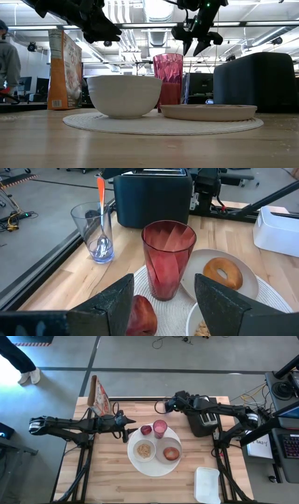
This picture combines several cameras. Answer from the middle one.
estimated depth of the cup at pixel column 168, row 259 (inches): 9.1
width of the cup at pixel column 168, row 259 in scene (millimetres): 77
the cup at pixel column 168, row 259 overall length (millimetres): 145
